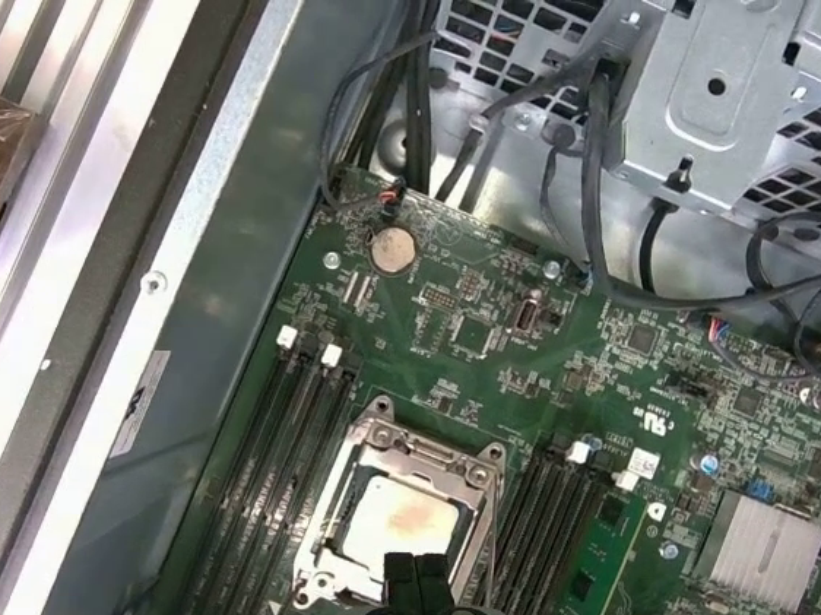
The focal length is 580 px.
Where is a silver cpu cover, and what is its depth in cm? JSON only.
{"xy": [405, 493], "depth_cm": 25.4}
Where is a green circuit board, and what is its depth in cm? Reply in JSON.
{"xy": [633, 380], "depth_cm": 26.8}
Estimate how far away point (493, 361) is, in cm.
26.5
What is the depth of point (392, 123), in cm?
28.0
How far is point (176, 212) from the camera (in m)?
0.113
